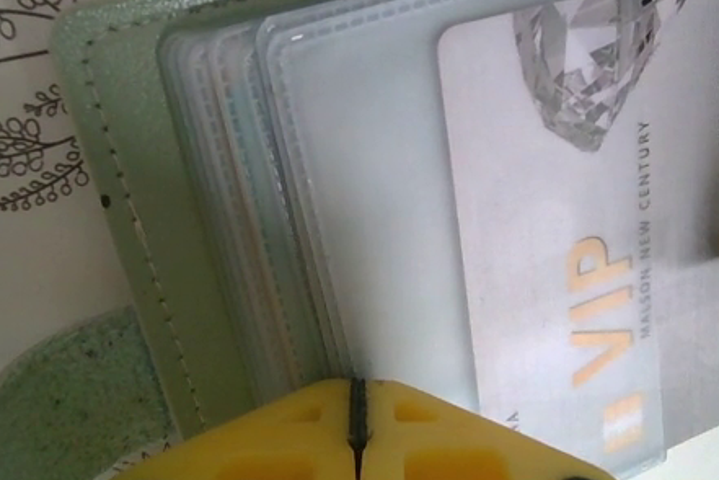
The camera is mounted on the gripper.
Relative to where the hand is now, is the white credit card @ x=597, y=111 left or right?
Right
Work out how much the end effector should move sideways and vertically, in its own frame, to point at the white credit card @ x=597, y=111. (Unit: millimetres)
Right: 33 millimetres, up: 42 millimetres
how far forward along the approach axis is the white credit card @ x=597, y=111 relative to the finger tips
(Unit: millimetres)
Around 14 millimetres
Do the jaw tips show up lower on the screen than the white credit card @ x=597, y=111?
Yes
